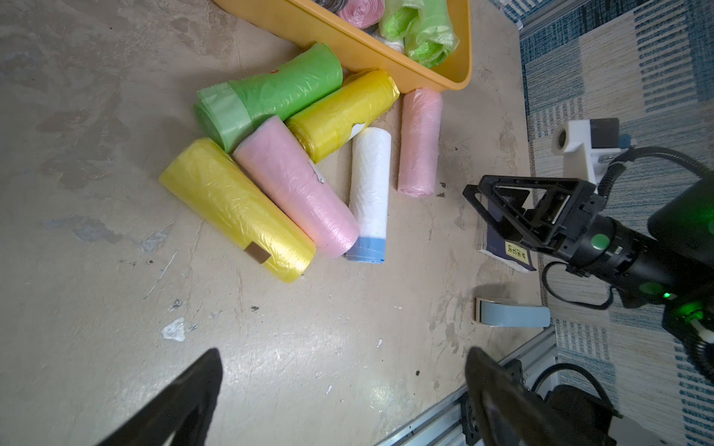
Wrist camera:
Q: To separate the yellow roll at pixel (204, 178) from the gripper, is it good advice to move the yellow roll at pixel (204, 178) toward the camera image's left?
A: yes
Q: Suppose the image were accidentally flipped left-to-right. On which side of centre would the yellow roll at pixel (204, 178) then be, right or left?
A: right
